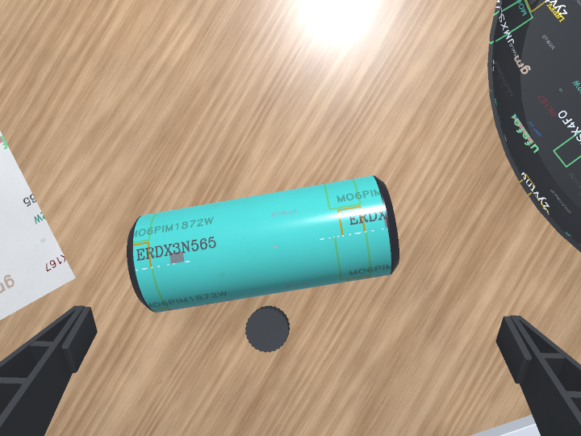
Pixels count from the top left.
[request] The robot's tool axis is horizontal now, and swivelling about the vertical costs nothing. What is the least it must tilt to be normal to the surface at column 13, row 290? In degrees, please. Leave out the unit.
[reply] 90
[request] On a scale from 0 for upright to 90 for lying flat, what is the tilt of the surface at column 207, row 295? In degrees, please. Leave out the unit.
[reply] 38
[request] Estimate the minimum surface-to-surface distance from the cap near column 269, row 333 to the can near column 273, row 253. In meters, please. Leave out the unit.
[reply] 0.012
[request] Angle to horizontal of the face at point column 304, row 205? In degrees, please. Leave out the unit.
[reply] 36
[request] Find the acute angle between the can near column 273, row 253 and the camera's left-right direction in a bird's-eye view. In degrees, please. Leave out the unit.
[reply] 9
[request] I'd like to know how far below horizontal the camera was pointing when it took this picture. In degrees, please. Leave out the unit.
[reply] 86
